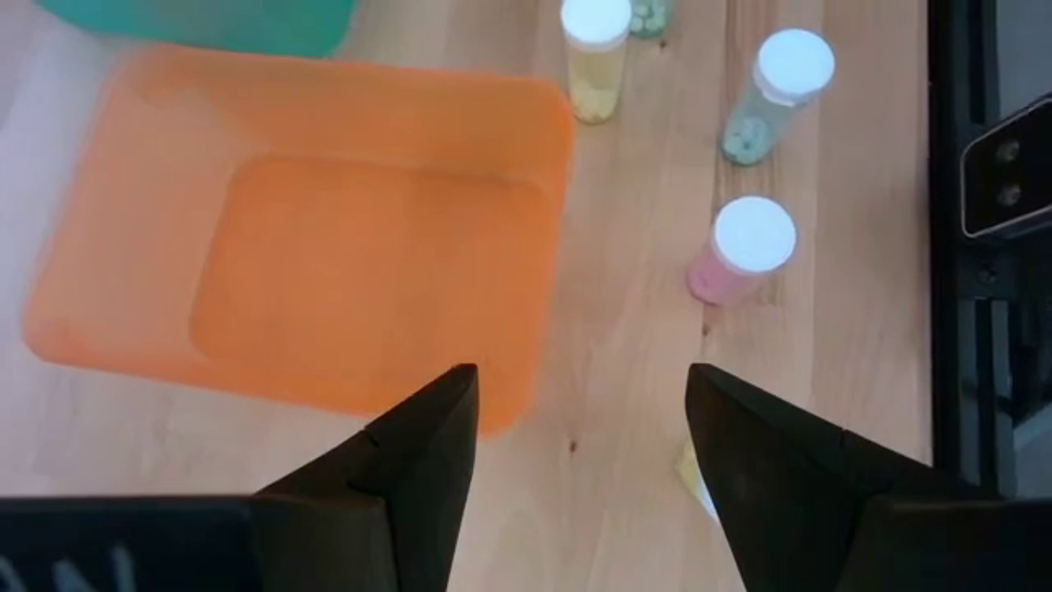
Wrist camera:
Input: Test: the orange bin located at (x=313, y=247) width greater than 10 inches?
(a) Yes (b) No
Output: (b)
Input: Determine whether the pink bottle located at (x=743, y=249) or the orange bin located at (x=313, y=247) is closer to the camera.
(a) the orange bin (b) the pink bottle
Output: (b)
